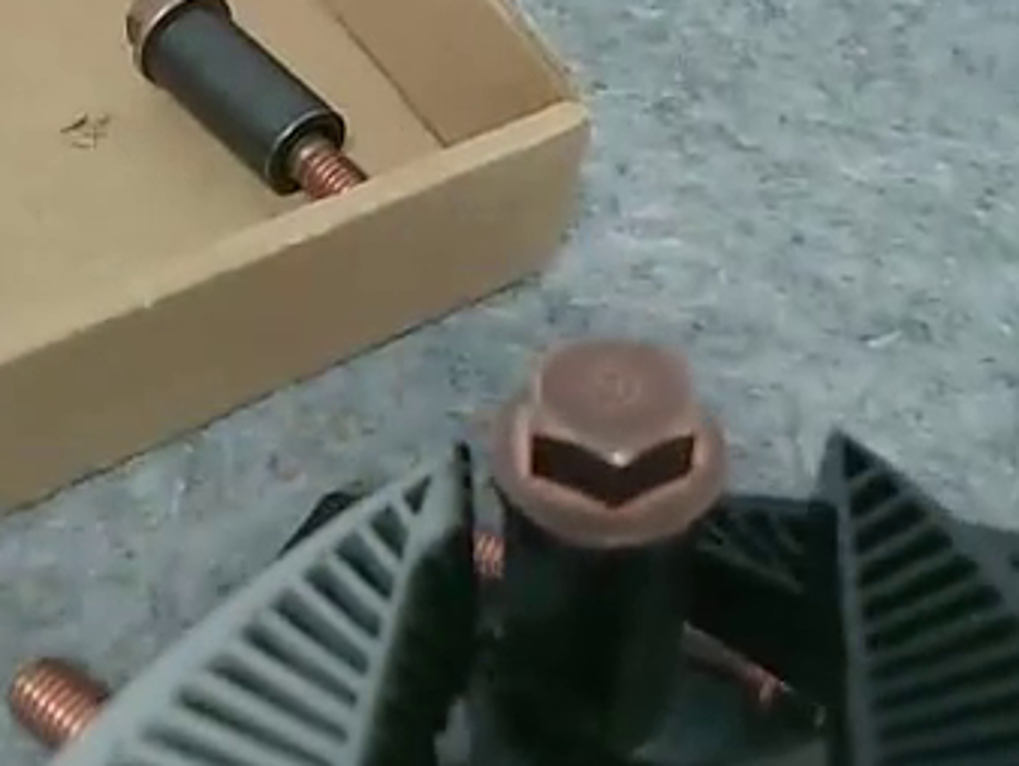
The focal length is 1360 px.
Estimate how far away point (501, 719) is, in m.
0.125
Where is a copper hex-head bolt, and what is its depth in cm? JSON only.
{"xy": [607, 444], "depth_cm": 10.7}
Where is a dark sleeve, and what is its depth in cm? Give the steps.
Pixel: (583, 622)
Edges: (505, 511), (692, 560)
Apparent size = sqrt((692 - 505)^2 + (560 - 511)^2) = 193 px
True size ≈ 1.6 cm
Depth = focal length * true size / apparent size = 1360 * 1.6 / 193 = 11.3 cm
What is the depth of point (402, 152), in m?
0.259
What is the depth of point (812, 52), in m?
0.288
